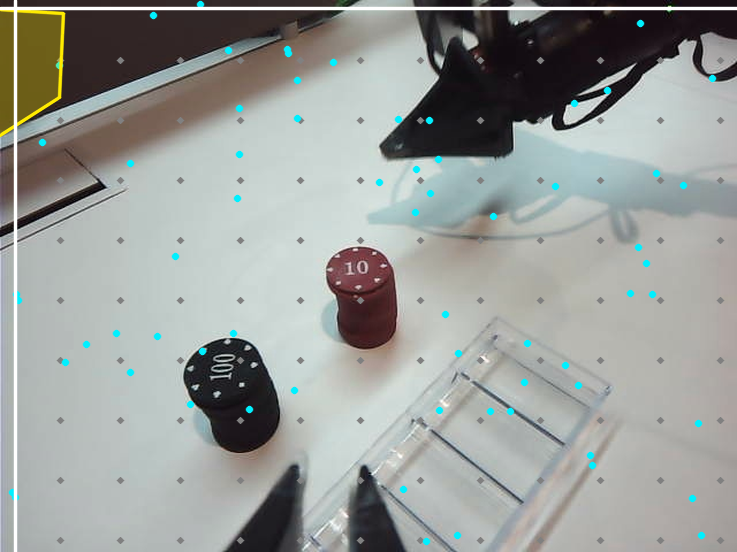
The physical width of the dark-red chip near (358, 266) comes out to 3.6 centimetres.
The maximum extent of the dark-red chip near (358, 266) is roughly 6.5 centimetres.
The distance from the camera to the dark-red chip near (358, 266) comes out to 31.6 centimetres.
